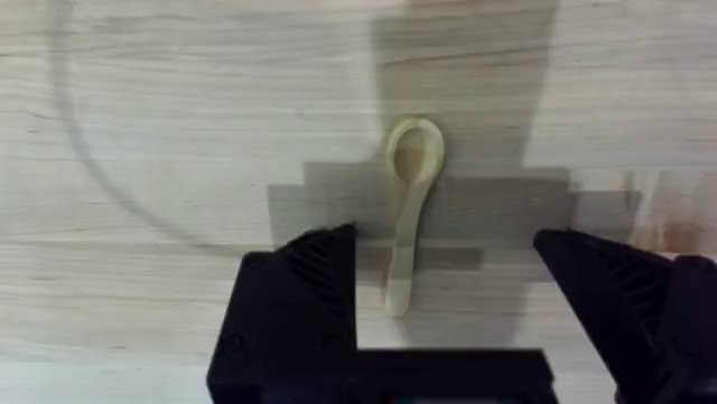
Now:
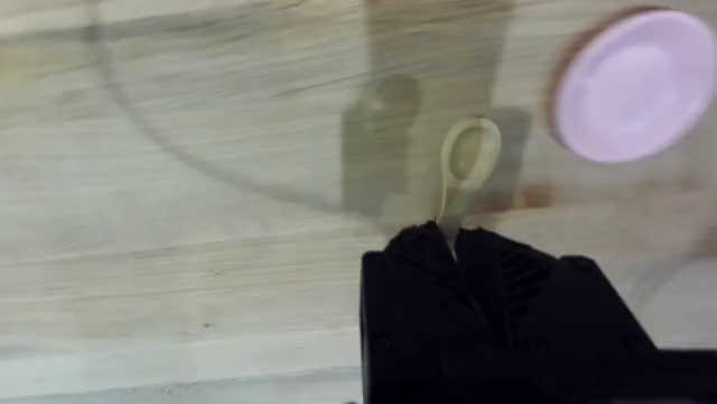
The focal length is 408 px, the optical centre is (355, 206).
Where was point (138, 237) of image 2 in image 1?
[166, 226]
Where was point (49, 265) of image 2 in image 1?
[40, 248]
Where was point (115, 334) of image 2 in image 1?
[109, 346]
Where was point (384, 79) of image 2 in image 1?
[546, 60]
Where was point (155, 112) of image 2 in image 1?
[229, 61]
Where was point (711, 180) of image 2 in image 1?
out of view
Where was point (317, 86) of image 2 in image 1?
[456, 58]
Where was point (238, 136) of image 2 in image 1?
[332, 110]
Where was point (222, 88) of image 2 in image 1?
[329, 40]
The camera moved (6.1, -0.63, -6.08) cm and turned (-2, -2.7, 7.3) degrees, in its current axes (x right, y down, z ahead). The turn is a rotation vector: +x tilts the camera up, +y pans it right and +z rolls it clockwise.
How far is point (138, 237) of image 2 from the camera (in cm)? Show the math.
Match in image 1: (166, 226)
Lens distortion: small
Corrected for the turn = (166, 226) rotated by (2, 2.7, -7.3) degrees = (192, 234)
Shift in x = 192 - 138 = 54 px
Pixels from centre = 192 - 355 = -163 px
Depth = (focal length * move right - pixels from centre * move ahead) / shift = (408 * 6.1 - (-163) * (-6.08)) / 54 = (2488.8 - 991.04) / 54 = 1497.76 / 54 = 27.7 cm
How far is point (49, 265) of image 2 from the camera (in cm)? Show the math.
Match in image 1: (40, 248)
Lens distortion: small
Corrected for the turn = (40, 248) rotated by (2, 2.7, -7.3) degrees = (77, 269)
Shift in x = 77 - 49 = 28 px
Pixels from centre = 77 - 355 = -278 px
Depth = (focal length * move right - pixels from centre * move ahead) / shift = (408 * 6.1 - (-278) * (-6.08)) / 28 = (2488.8 - 1690.24) / 28 = 798.56 / 28 = 28.5 cm
